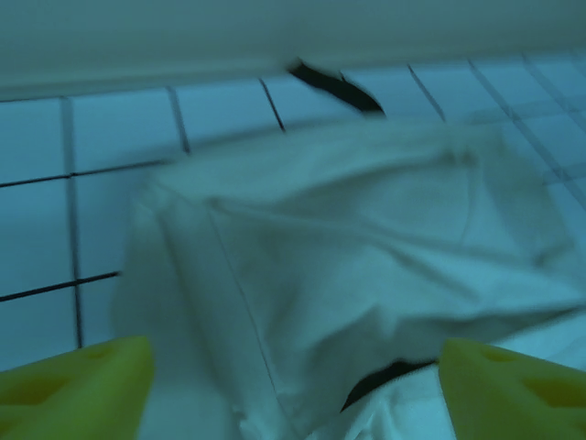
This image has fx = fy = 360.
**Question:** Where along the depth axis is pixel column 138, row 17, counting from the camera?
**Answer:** 34.5 centimetres

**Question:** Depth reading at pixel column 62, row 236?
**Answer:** 27.7 centimetres

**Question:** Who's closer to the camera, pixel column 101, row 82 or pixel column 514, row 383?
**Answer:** pixel column 514, row 383

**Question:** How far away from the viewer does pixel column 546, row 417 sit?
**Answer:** 5.8 centimetres

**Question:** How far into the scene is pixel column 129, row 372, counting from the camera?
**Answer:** 8.4 centimetres

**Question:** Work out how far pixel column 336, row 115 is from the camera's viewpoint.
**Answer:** 39.7 centimetres

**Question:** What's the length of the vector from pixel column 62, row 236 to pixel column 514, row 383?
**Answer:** 30.3 centimetres

